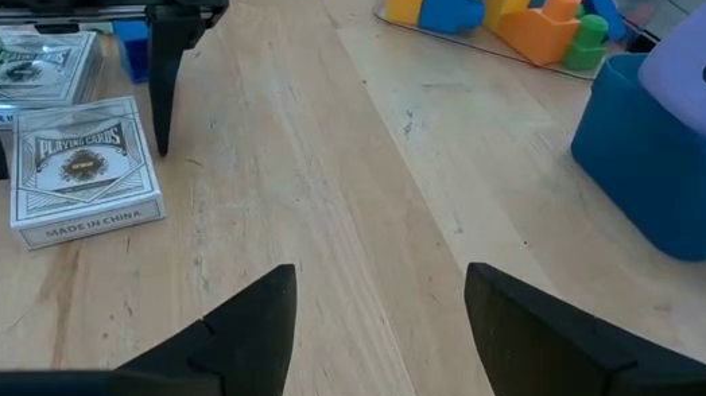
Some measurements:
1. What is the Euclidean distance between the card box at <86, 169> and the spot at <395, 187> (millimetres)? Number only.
171
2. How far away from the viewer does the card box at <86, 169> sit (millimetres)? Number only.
220
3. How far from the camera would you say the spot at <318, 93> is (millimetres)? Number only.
326
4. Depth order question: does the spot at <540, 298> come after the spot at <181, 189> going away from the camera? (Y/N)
N.
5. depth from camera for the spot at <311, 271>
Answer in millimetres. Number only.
217
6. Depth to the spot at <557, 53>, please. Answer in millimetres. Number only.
403
